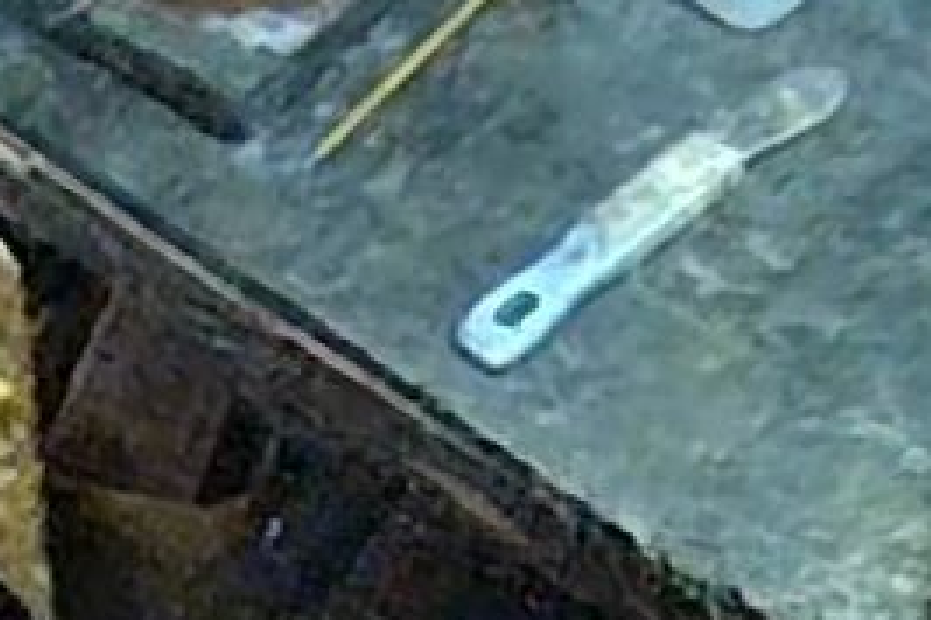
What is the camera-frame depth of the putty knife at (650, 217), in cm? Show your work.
Edges: (465, 354), (834, 66)
Real span across the line of sight ≈ 11.8 cm
Span in the image = sqrt((834 - 465)^2 + (354 - 66)^2) = 468 px
Focal length ≈ 2020 px
Distance from the camera = focal length * real span / span in the image = 2020 * 11.8 / 468 = 50.9 cm
